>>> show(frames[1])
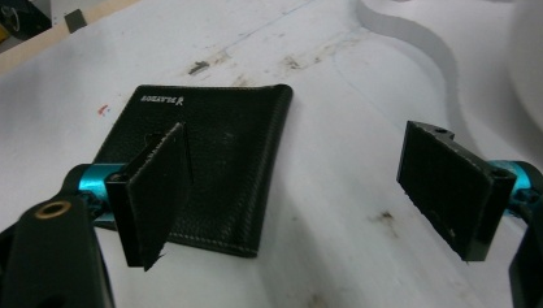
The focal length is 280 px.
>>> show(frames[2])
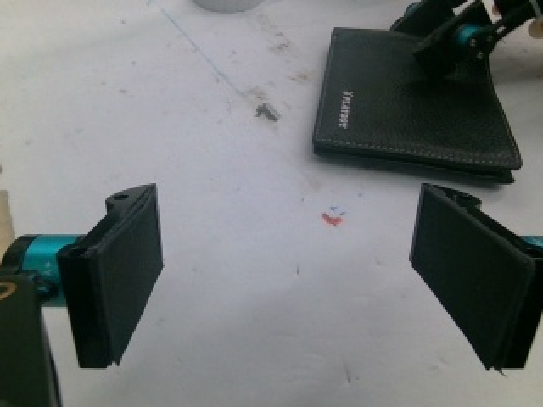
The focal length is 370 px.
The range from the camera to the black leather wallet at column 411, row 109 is twenty centimetres.
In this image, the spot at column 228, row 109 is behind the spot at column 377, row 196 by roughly four centimetres.
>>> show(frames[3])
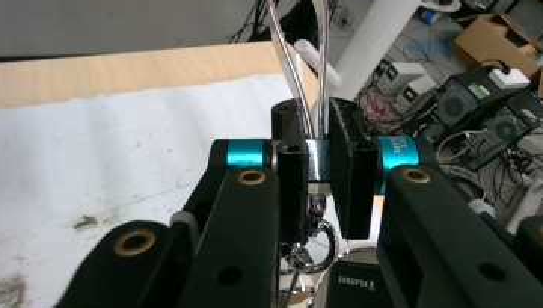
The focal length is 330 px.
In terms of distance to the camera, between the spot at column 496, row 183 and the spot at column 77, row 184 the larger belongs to the spot at column 496, row 183.
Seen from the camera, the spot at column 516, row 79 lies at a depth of one hundred thirty-six centimetres.
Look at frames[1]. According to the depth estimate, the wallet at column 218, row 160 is fifteen centimetres from the camera.
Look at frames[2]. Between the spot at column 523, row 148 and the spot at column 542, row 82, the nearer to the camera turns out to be the spot at column 523, row 148.
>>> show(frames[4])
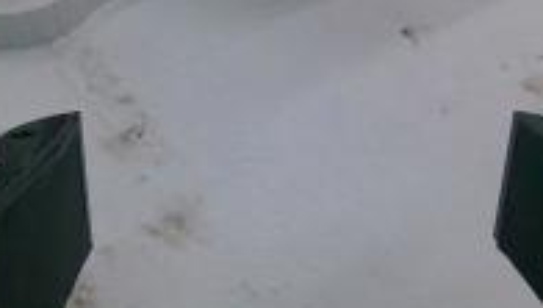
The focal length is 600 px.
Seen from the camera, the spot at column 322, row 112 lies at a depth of twenty-one centimetres.
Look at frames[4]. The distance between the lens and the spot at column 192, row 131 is twenty centimetres.
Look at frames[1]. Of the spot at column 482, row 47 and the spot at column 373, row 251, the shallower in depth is the spot at column 373, row 251.
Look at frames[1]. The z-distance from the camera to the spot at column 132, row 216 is seven centimetres.
